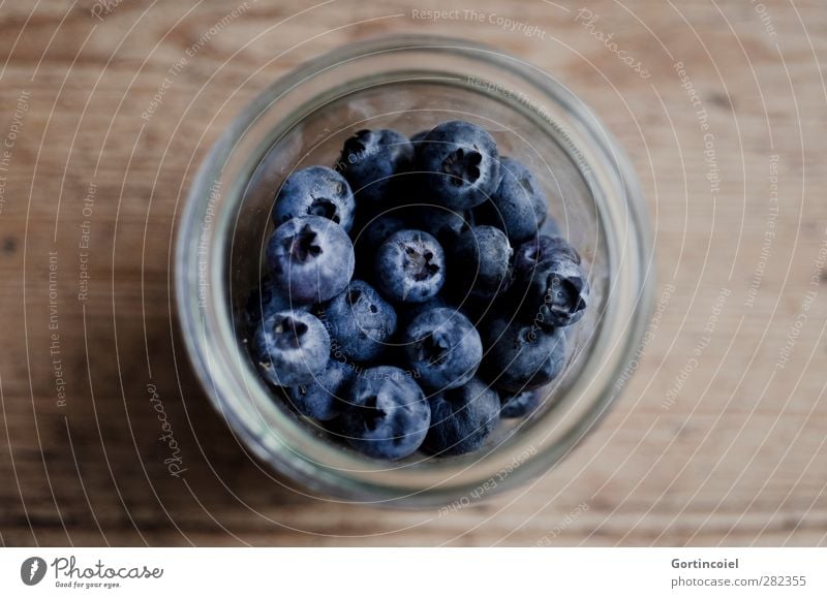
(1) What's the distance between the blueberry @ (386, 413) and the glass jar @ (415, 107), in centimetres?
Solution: 6.2 centimetres
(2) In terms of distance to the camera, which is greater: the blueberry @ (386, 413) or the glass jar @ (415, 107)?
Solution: the glass jar
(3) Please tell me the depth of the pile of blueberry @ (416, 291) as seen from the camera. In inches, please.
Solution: 6.4 inches
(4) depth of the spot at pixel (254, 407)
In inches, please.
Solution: 6.7 inches
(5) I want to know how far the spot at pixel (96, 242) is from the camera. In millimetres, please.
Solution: 211 millimetres
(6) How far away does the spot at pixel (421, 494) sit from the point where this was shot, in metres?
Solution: 0.170 metres
